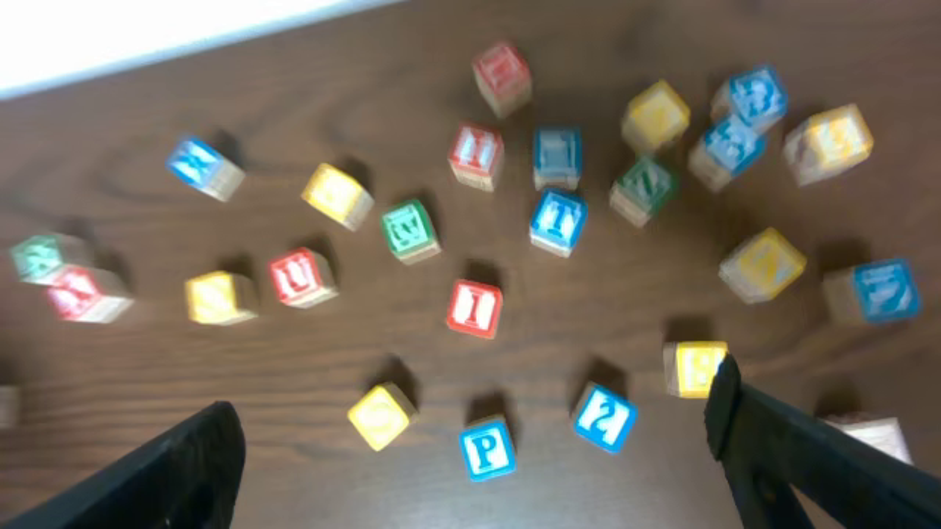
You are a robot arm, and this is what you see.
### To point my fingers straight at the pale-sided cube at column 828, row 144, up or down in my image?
Up, as the camera sees it.

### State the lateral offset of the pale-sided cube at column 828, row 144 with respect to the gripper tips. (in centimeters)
Approximately 23.0 cm to the right.

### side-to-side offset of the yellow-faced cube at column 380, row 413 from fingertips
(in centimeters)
Best guess: 5.6 cm to the left.

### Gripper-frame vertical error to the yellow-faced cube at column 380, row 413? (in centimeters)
You'd move 14.5 cm down.

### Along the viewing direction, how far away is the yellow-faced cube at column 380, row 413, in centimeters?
30.6 cm, roughly.

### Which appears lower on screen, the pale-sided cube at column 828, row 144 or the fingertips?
The fingertips are lower in the picture.

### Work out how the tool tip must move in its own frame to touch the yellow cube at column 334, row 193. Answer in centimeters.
You'd move 9.4 cm to the left, 2.3 cm down and 25.2 cm forward.

